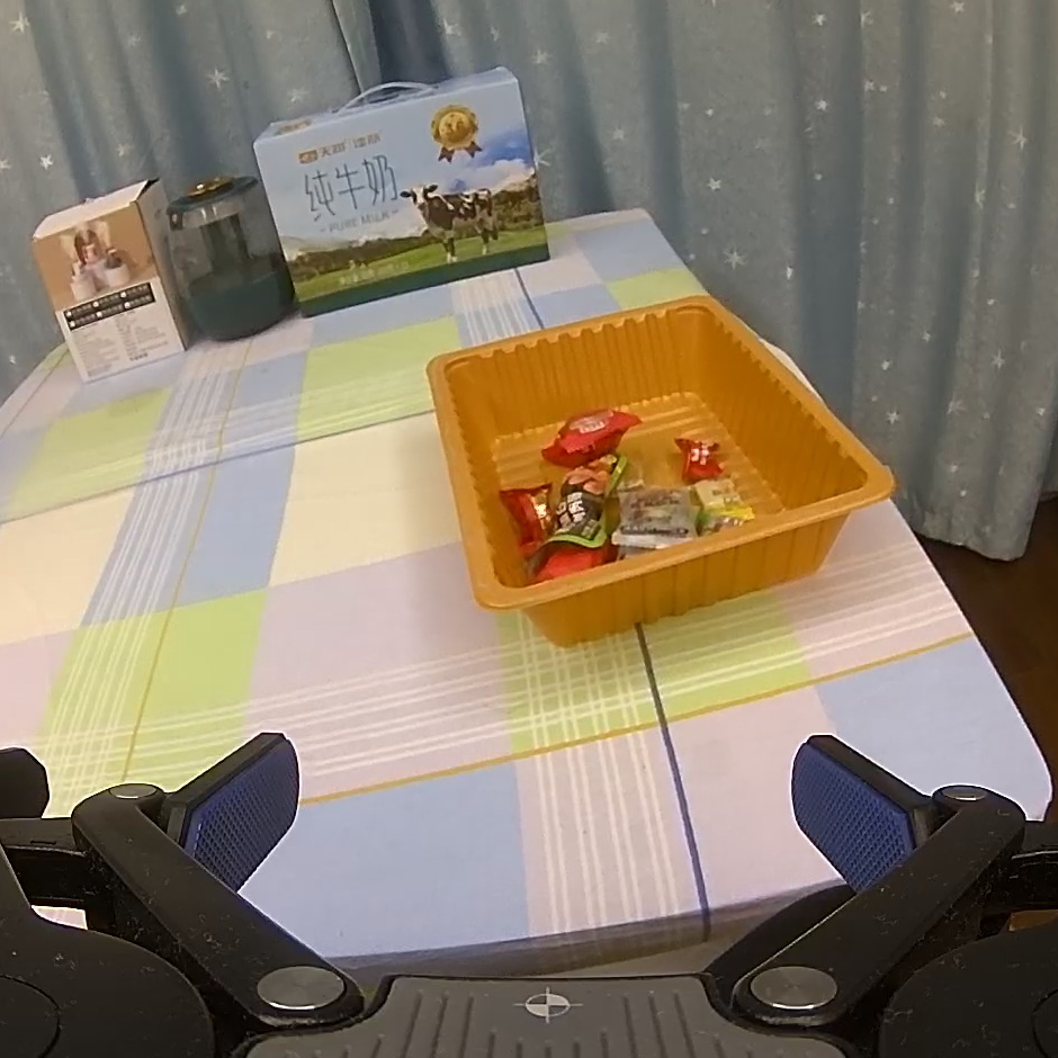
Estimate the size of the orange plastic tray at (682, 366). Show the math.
Actual size ≈ 21.5 cm
Edge pixels: (457, 512), (836, 417)
Apparent size = √((836 - 457)² + (512 - 417)²) = 391 px
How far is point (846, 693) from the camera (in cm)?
38.3
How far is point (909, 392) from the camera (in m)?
1.327
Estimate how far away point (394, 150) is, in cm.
77.0
